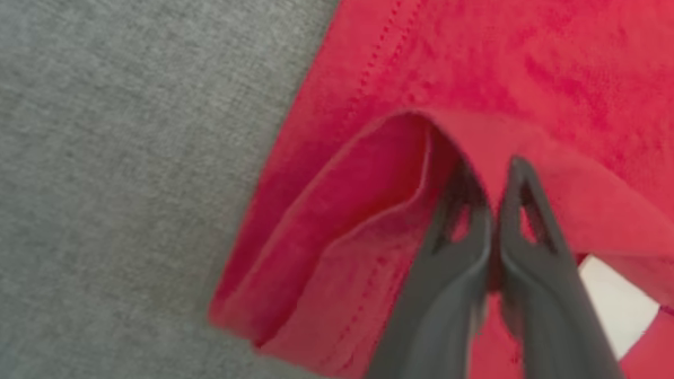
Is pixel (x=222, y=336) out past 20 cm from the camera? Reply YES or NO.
NO
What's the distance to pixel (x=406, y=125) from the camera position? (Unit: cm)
12.4
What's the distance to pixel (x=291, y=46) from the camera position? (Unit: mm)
129
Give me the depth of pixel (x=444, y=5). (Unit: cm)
13.8
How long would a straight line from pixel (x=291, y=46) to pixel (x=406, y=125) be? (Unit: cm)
3.2
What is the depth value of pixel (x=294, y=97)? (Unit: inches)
5.1
